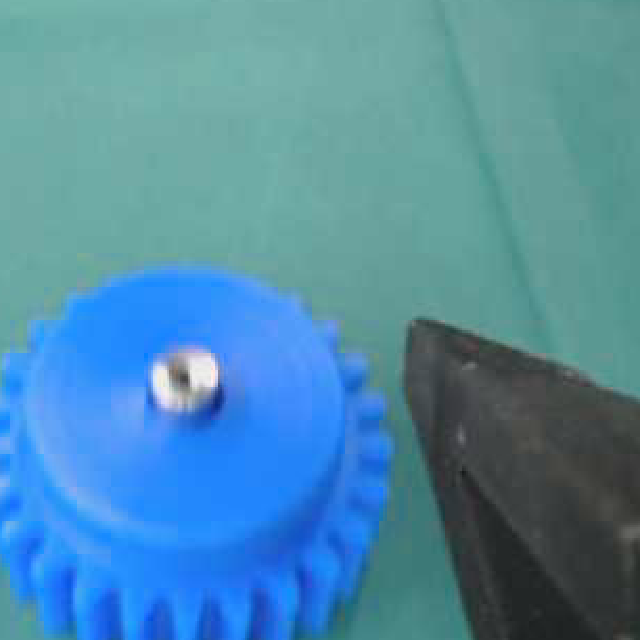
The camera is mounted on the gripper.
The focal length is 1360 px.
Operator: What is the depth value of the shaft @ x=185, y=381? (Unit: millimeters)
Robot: 245
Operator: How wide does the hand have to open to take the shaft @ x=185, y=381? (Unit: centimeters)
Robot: 1.2
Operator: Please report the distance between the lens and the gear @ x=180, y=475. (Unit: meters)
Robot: 0.239
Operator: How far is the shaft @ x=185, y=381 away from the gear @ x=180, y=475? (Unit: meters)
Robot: 0.017
